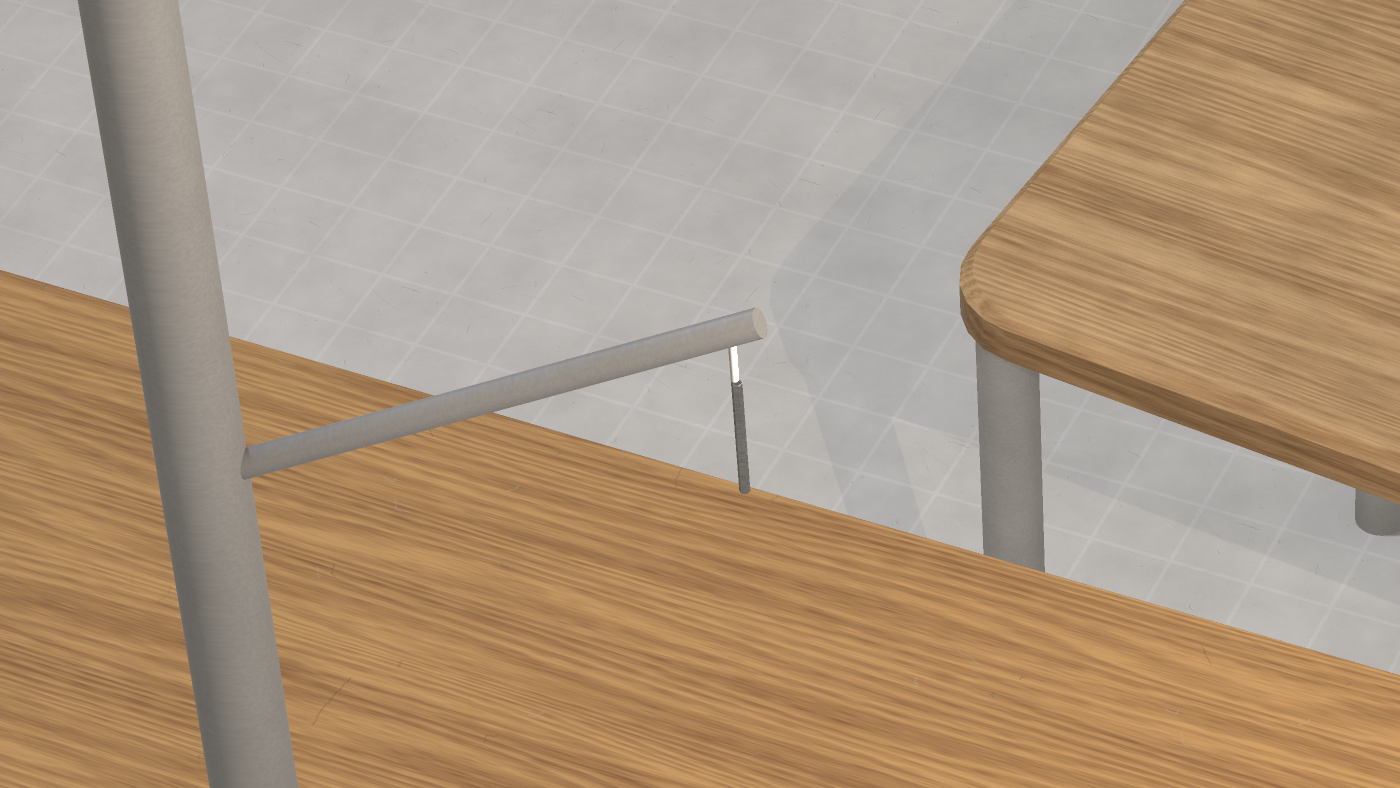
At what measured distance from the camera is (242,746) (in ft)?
5.592

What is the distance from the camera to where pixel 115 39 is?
5.011 ft

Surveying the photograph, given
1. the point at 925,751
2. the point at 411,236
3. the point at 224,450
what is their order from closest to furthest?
the point at 224,450 → the point at 925,751 → the point at 411,236

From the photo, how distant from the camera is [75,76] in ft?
11.382

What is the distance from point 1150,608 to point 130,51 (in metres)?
0.582

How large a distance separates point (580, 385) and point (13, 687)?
46.5cm

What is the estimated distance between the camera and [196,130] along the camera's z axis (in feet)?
5.129

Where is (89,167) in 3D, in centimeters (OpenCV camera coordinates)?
(-35.5, -13.2, 340.6)

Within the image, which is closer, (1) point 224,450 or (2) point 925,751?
(1) point 224,450

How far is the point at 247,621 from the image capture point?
65.88 inches

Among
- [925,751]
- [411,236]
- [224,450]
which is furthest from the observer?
[411,236]

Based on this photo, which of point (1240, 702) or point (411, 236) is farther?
point (411, 236)

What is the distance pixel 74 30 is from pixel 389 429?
191.7 centimetres

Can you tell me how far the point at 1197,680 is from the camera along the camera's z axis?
1.972 m

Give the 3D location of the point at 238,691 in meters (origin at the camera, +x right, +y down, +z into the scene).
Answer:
(-0.133, 0.086, 1.689)

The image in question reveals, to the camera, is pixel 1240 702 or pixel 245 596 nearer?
pixel 245 596

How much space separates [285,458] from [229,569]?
43mm

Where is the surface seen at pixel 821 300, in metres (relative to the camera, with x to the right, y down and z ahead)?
(0.068, -0.052, 3.281)

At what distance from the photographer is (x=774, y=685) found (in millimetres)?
1982

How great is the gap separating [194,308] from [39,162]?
1840 millimetres

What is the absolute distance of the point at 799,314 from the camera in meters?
3.274

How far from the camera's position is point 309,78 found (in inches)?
136.01

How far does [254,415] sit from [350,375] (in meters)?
0.039
